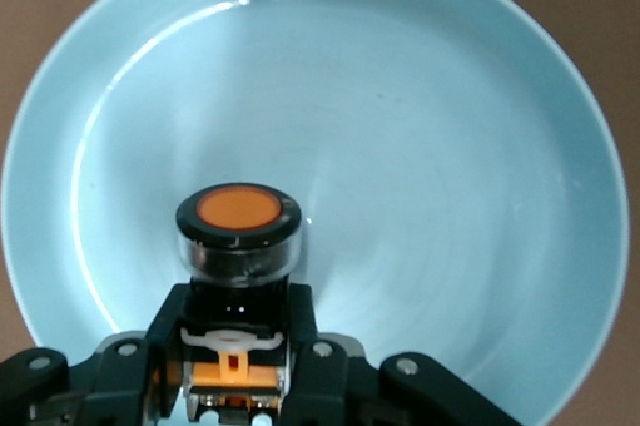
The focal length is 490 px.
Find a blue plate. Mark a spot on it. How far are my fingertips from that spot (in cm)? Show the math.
Where the fingertips would meet: pixel (239, 329), depth ≈ 16.4 cm
Blue plate: pixel (317, 178), depth ≈ 15.5 cm
Ahead = object depth - fingertip depth = 15.5 - 16.4 = -0.9 cm
Right of the fingertips ≈ 2.6 cm
Down from the fingertips ≈ -5.2 cm
Total distance = sqrt(ahead^2 + right^2 + down^2) = sqrt((-0.9)^2 + 2.6^2 + (-5.2)^2) = 5.9 cm
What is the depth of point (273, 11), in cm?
14.1
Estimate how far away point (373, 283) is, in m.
0.160
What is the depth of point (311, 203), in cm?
15.7
